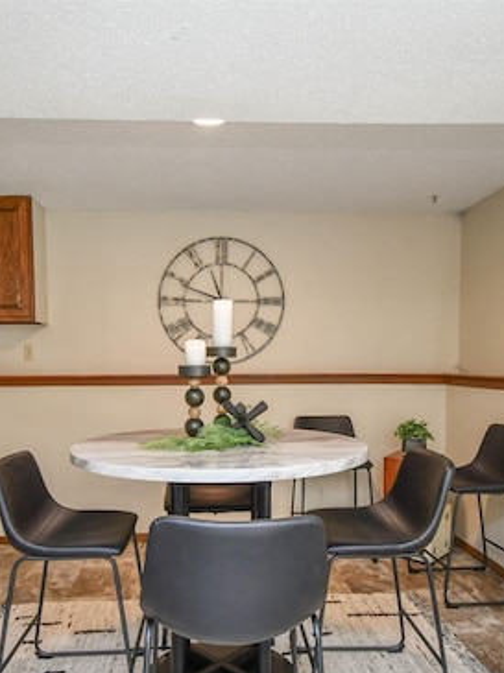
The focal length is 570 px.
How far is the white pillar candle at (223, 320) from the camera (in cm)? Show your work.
Edge pixels: (223, 298), (223, 347)
Actual size ≈ 16.8 cm
Size in the image = 347 − 298 = 49 px
Depth = focal length × actual size / size in the image = 570 × 16.8 / 49 = 195.4 cm
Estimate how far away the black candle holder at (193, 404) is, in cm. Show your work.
Edge pixels: (194, 364), (194, 437)
Actual size ≈ 24.9 cm
Size in the image = 437 − 364 = 73 px
Depth = focal length × actual size / size in the image = 570 × 24.9 / 73 = 194.4 cm
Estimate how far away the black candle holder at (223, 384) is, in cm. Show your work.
Edge pixels: (222, 347), (219, 415)
Actual size ≈ 24.1 cm
Size in the image = √((222 − 219)² + (415 − 347)²) = 68 px
Depth = focal length × actual size / size in the image = 570 × 24.1 / 68 = 202.0 cm
